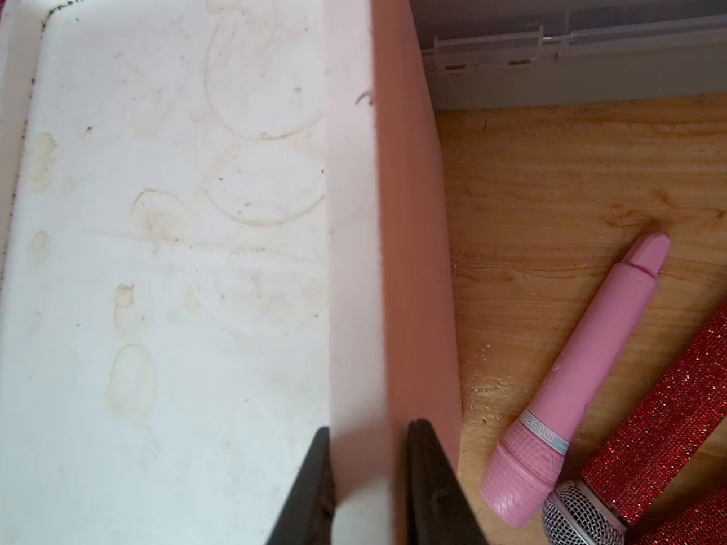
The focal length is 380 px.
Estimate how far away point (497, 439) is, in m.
0.319
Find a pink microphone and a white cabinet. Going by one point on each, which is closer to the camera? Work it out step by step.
Pink microphone: pixel (580, 384), depth ≈ 28.3 cm
White cabinet: pixel (171, 248), depth ≈ 13.7 cm
Comparison: 13.7 < 28.3
Answer: white cabinet
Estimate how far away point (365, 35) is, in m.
0.095
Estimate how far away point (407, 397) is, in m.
0.091
